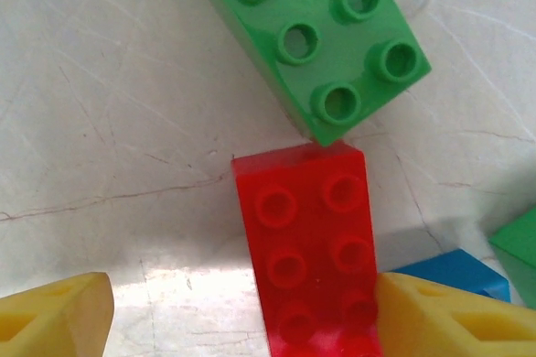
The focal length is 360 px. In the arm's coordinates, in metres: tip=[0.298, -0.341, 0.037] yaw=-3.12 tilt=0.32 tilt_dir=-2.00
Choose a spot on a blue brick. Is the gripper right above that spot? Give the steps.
Blue brick: pixel (455, 269)
Going straight down, the gripper lands at: (234, 263)
Offset right in the picture ≈ 0.064 m
Offset up in the picture ≈ -0.001 m
Picture right, in the arm's axes = (cos(yaw), sin(yaw)) = (cos(-3.12), sin(-3.12)) = (-1.000, -0.022)
Picture up, in the arm's axes = (-sin(yaw), cos(yaw)) = (0.022, -1.000)
Move = offset right * picture right + offset up * picture up = 0.064 * (-1.000, -0.022) + (-0.001) * (0.022, -1.000) = (-0.064, 0.000) m
Goal = tip + move = (0.298, -0.341) + (-0.064, 0.000) = (0.234, -0.341) m
Length of the move = sqrt((-0.064)^2 + 0.000^2) = 0.064 m
Lined up (within 0.02 m)? 0.064 >= 0.02, so no
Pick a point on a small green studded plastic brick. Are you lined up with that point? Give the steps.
Small green studded plastic brick: pixel (306, 4)
Going straight down, the gripper lands at: (234, 263)
Offset right in the picture ≈ 0.014 m
Offset up in the picture ≈ 0.070 m
Picture right, in the arm's axes = (cos(yaw), sin(yaw)) = (cos(-3.12), sin(-3.12)) = (-1.000, -0.022)
Picture up, in the arm's axes = (-sin(yaw), cos(yaw)) = (0.022, -1.000)
Move = offset right * picture right + offset up * picture up = 0.014 * (-1.000, -0.022) + 0.070 * (0.022, -1.000) = (-0.012, -0.070) m
Goal = tip + move = (0.298, -0.341) + (-0.012, -0.070) = (0.286, -0.411) m
Length of the move = sqrt((-0.012)^2 + (-0.070)^2) = 0.071 m
Lined up (within 0.02 m)? 0.071 >= 0.02, so no
